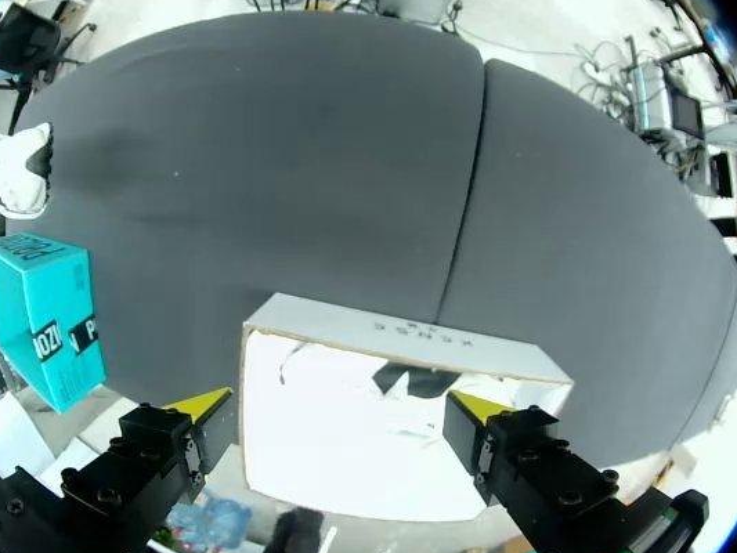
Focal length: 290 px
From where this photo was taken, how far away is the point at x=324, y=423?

Approximately 11.4 in

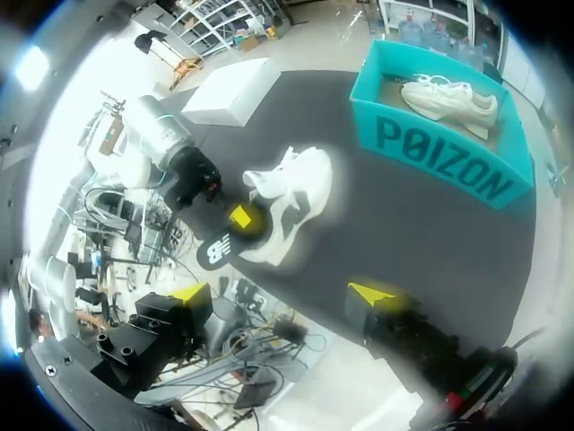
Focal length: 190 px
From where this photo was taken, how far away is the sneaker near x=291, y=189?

Approximately 14.1 in

